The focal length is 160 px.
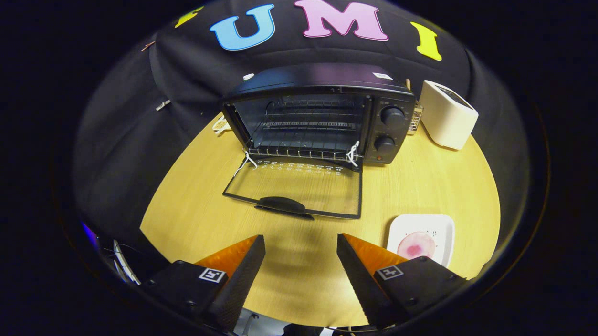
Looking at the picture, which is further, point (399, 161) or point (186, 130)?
point (186, 130)

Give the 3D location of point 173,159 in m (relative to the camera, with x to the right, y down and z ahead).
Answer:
(-0.660, -0.060, 0.630)

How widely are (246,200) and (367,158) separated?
27.8 centimetres

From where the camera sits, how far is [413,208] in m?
0.251

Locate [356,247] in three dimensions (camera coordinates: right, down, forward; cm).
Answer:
(4.8, 7.7, 10.9)

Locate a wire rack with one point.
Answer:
(305,124)

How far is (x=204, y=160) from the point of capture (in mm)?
508

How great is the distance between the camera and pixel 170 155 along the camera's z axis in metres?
0.606

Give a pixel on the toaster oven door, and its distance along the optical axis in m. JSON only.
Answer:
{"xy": [298, 188], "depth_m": 0.351}

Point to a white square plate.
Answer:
(444, 227)

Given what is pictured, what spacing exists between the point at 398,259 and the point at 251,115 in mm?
380

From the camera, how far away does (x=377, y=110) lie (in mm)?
204

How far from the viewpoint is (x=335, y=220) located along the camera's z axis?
0.934 ft

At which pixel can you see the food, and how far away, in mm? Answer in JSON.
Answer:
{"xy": [416, 245], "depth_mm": 192}

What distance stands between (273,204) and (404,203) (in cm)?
27.1

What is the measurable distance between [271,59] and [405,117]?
63.9 cm

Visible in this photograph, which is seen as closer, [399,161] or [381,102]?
[381,102]

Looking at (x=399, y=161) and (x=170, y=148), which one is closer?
(x=399, y=161)

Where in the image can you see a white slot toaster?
[446,115]

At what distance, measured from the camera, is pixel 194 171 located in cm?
48.8

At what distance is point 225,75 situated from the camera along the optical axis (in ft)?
1.944

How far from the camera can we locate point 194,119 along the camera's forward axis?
0.671 m

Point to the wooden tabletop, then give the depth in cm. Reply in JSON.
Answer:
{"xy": [422, 181], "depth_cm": 27.8}
